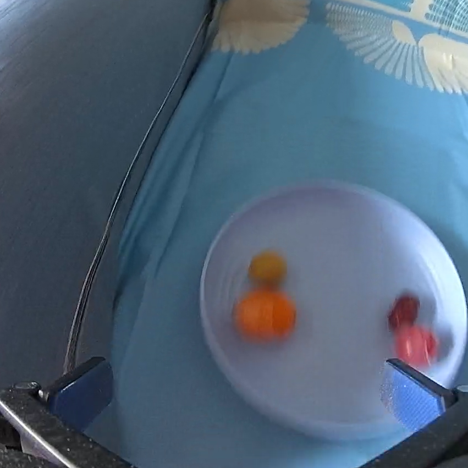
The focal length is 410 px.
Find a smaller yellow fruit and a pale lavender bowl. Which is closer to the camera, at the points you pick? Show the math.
Smaller yellow fruit: at (268, 267), depth ≈ 29.4 cm
Pale lavender bowl: at (338, 204), depth ≈ 32.9 cm
Comparison: 29.4 < 32.9
Closer: smaller yellow fruit
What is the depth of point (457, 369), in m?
0.278
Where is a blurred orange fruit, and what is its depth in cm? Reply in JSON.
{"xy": [265, 317], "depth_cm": 26.5}
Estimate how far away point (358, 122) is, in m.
0.413
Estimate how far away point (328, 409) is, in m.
0.253
